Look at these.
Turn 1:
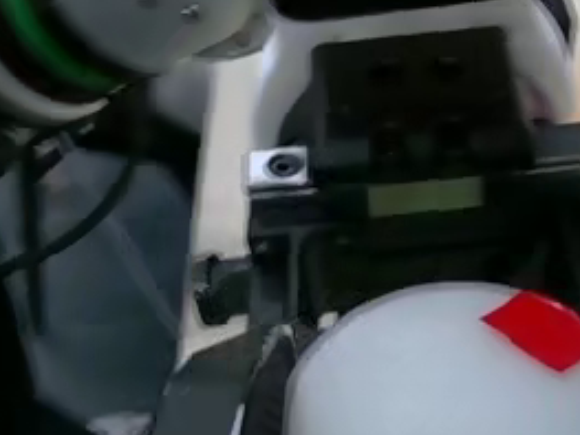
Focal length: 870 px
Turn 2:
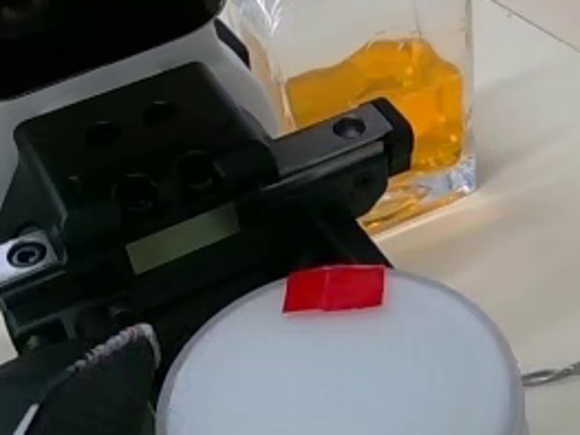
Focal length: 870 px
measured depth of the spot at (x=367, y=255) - 14.0cm.
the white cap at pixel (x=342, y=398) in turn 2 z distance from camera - 8.8cm.
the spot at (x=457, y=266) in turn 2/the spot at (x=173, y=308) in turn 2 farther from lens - The spot at (x=457, y=266) in turn 2.
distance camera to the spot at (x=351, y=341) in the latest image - 9.5cm.
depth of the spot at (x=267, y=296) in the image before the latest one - 14.6cm.
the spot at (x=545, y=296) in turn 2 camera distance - 35.2cm.
